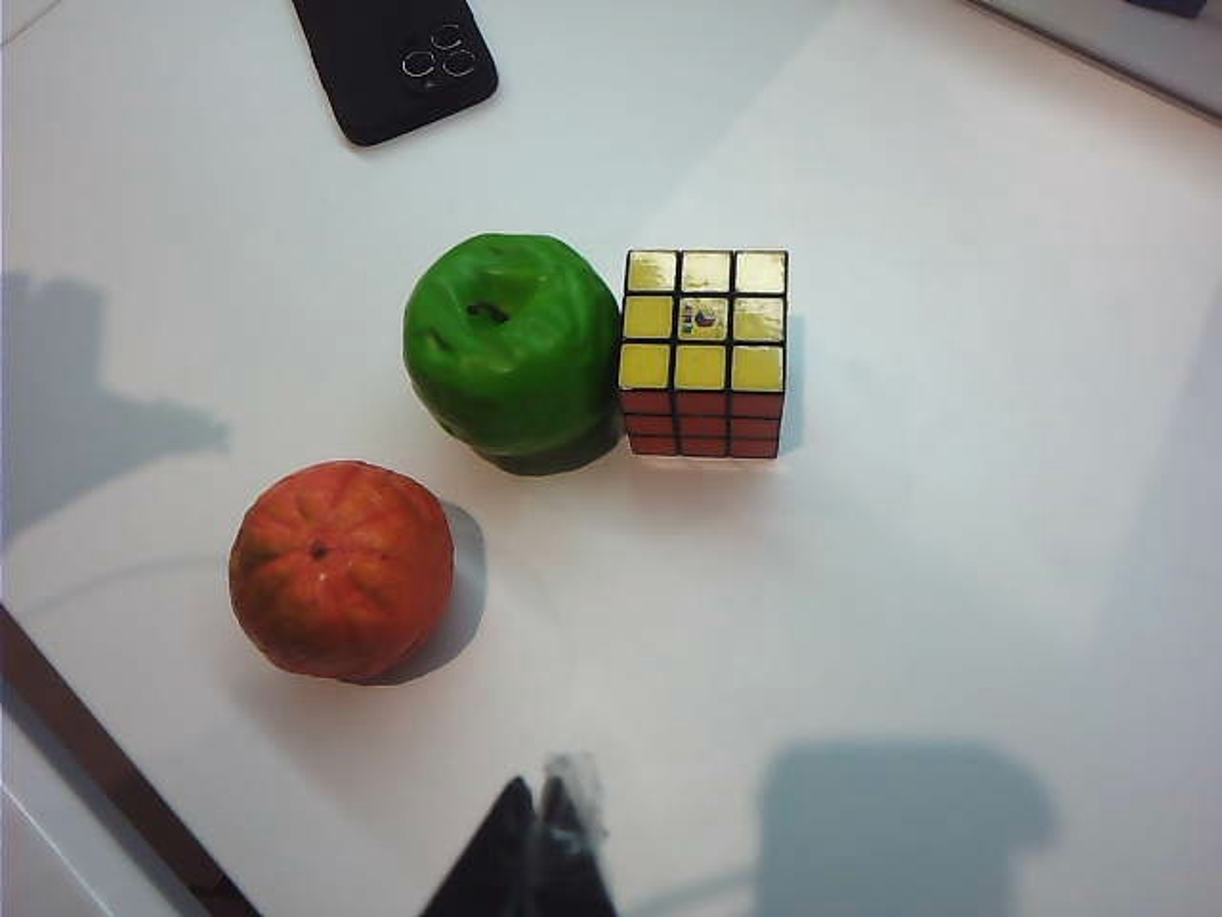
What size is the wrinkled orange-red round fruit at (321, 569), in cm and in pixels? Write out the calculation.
Real size ≈ 6.9 cm
Edge pixels: (230, 569), (451, 569)
Size in pixels = 451 - 230 = 221 px
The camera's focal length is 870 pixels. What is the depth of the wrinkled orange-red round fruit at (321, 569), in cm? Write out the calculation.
Distance from the camera = focal length · real size / size in pixels = 870 · 6.9 / 221 = 27.2 cm
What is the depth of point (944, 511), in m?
0.32
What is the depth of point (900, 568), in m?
0.32
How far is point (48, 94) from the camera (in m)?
0.46
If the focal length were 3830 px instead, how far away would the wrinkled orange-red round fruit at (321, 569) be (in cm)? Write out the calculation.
Distance from the camera = focal length · real size / size in pixels = 3830 · 6.9 / 221 = 119.6 cm
